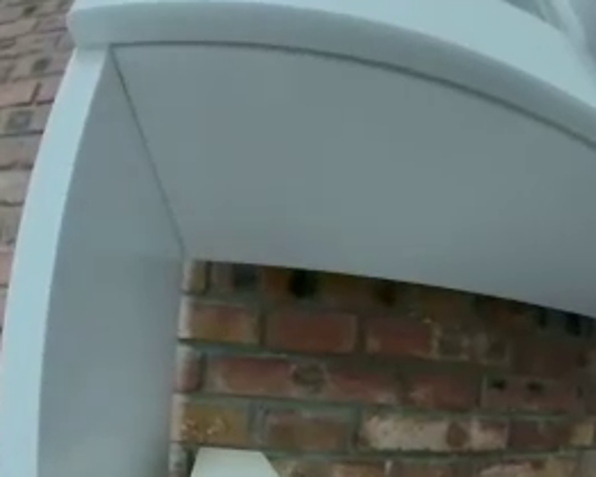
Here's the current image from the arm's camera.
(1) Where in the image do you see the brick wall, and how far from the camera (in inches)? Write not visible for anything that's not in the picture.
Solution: column 415, row 394, 15.4 in
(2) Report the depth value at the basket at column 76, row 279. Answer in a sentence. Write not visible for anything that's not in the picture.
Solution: not visible
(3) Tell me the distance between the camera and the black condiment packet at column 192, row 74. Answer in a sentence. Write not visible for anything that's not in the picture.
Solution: not visible
